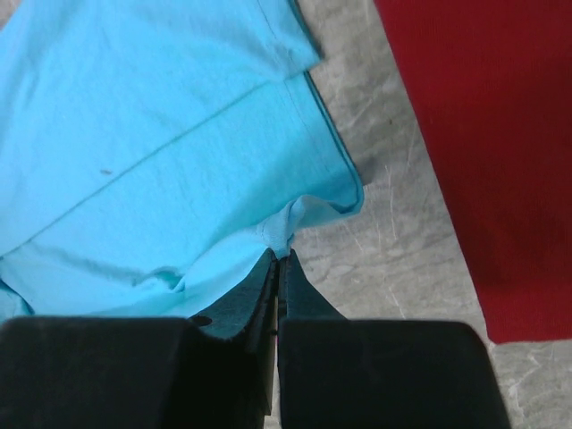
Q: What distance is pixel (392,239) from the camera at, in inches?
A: 8.8
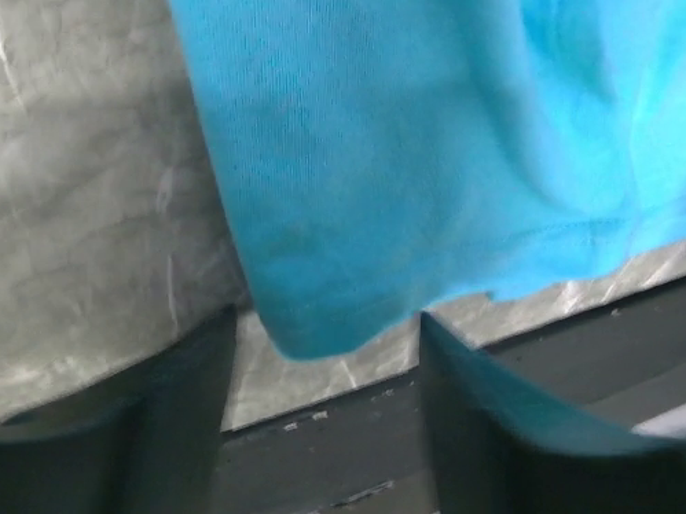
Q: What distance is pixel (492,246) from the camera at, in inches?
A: 6.2
